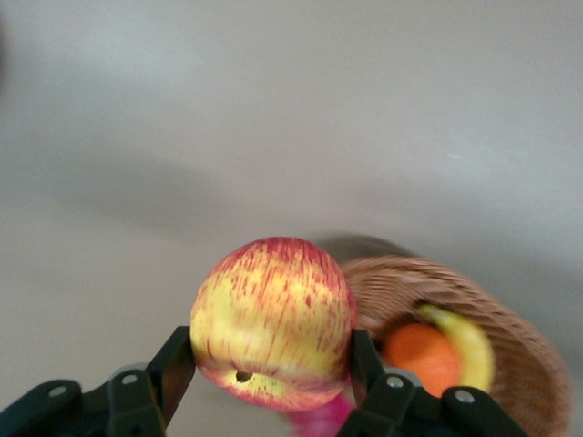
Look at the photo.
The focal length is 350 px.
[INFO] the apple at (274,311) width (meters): 0.06
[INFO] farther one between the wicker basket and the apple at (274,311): wicker basket
